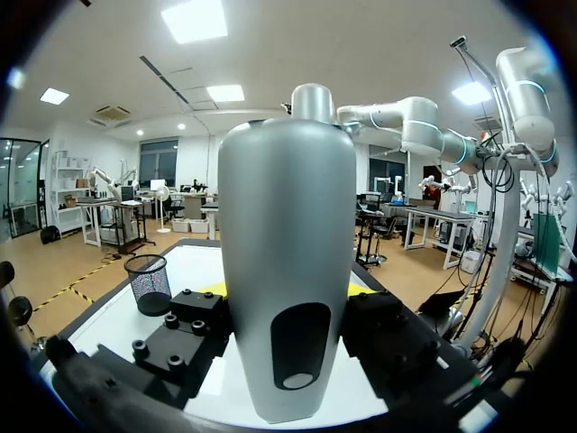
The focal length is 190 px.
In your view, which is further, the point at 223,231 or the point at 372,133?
the point at 372,133

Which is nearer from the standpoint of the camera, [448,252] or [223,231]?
[223,231]

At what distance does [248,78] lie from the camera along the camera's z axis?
2314mm

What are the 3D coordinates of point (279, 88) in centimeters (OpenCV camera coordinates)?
(-14.1, -203.3, 273.1)

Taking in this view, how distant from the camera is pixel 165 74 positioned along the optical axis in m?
1.750

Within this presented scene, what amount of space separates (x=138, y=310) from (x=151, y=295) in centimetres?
6.6

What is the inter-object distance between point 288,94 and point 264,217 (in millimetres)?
3519

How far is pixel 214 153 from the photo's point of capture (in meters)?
5.042

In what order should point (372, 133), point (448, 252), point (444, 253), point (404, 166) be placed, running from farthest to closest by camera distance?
1. point (404, 166)
2. point (372, 133)
3. point (444, 253)
4. point (448, 252)

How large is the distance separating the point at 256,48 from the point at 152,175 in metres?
5.226

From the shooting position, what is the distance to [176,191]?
4.875m

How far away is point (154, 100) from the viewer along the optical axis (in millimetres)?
2451

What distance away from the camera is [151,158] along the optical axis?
4.841 m

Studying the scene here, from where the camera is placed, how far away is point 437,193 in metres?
4.704

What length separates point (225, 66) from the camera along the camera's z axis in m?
1.922

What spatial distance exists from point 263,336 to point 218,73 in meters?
3.008

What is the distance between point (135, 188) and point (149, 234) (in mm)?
978

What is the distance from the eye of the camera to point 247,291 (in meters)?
0.069

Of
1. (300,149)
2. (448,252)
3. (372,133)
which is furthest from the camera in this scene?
(372,133)

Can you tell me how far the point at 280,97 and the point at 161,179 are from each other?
14.444ft

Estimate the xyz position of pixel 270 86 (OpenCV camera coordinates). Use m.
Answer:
(-0.284, -2.022, 2.628)

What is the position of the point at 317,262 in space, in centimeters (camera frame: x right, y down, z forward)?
(1.1, 1.9, 6.6)

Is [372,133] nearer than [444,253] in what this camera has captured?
No
